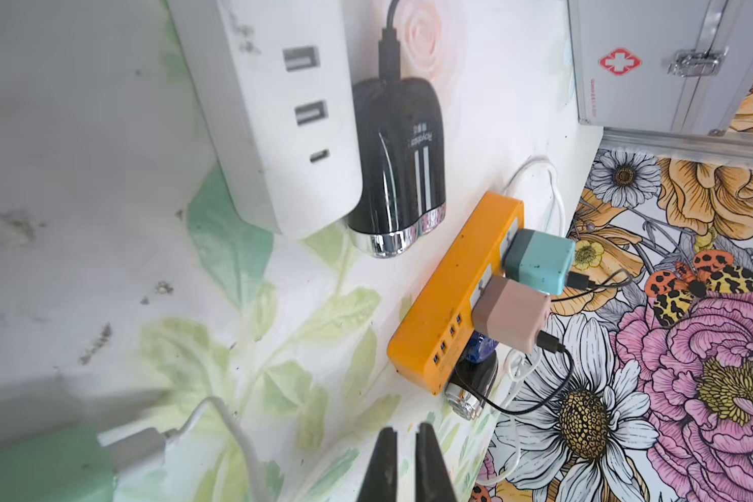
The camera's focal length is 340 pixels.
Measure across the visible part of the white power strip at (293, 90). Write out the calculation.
Real size ≈ 4.5 cm
Endpoints: (200, 101), (350, 84)
Size in the image = √((350 − 200)² + (101 − 84)²) = 151 px
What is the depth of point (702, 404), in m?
0.542
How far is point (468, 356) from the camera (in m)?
0.326
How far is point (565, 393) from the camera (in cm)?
63.2
